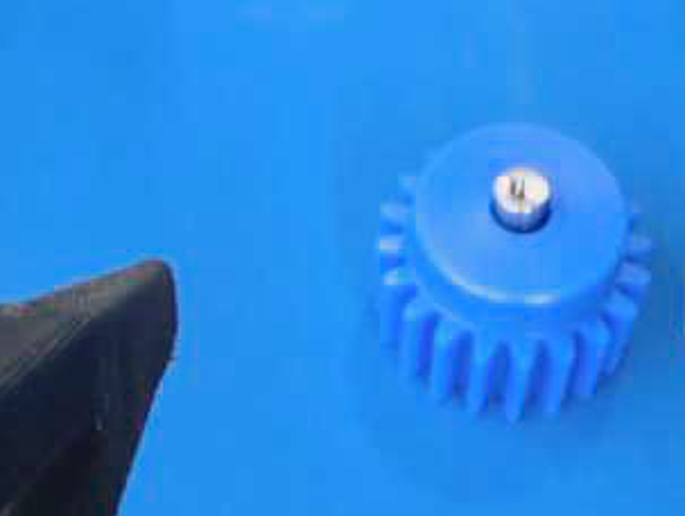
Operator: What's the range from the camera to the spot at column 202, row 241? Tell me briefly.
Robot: The spot at column 202, row 241 appears at a camera distance of 376 millimetres.
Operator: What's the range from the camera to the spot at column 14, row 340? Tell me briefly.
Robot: The spot at column 14, row 340 appears at a camera distance of 127 millimetres.
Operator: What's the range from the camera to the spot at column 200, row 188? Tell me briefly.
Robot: The spot at column 200, row 188 appears at a camera distance of 385 millimetres.
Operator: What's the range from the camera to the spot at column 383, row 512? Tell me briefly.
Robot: The spot at column 383, row 512 appears at a camera distance of 338 millimetres.
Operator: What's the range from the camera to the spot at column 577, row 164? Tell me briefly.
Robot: The spot at column 577, row 164 appears at a camera distance of 336 millimetres.
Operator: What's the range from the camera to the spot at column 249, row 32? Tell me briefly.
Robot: The spot at column 249, row 32 appears at a camera distance of 413 millimetres.
